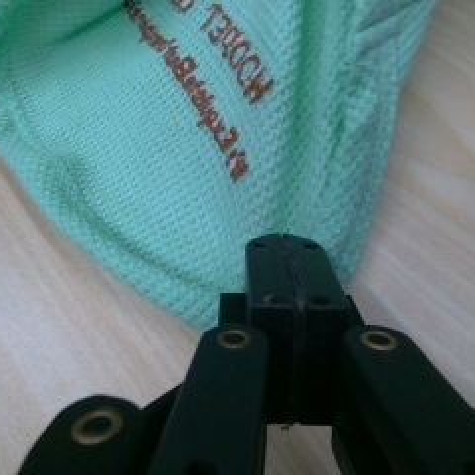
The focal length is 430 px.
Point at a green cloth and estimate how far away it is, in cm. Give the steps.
Location: (187, 115)
Endpoints: (6, 164), (384, 164)
Size in the image = 384 - 6 = 378 px
Physical size ≈ 10.8 cm
Distance = focal length × physical size / size in the image = 430 × 10.8 / 378 = 12.3 cm
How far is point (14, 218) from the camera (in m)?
0.132
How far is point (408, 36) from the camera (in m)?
0.123
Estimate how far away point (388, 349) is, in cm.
6.7
